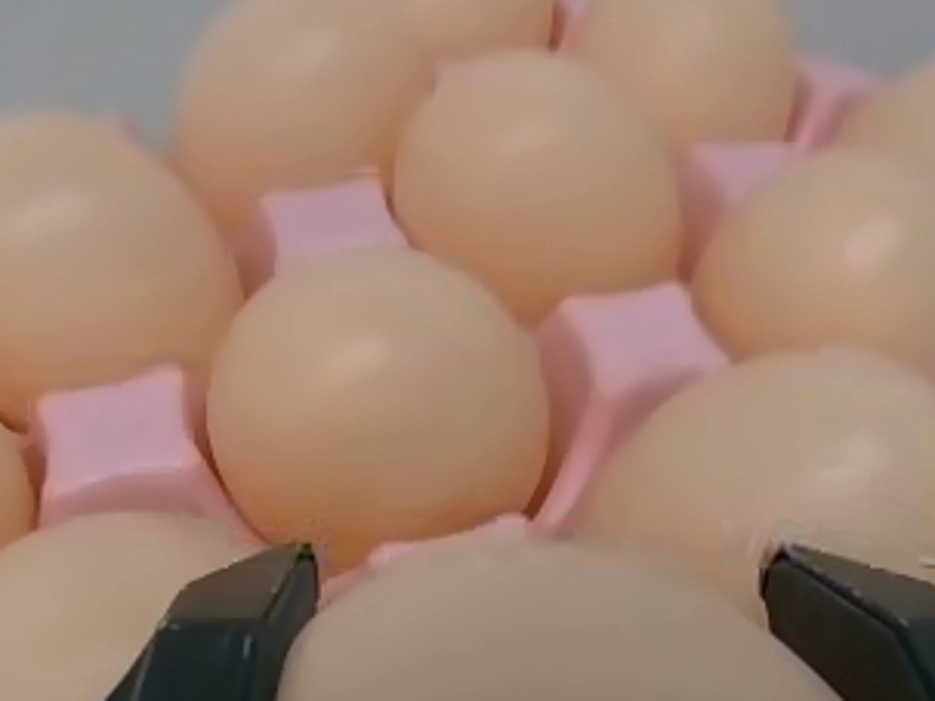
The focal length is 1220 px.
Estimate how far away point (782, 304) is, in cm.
14.1
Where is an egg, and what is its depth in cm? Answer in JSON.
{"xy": [532, 177], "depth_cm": 15.2}
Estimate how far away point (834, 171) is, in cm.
14.9
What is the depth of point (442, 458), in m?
0.127
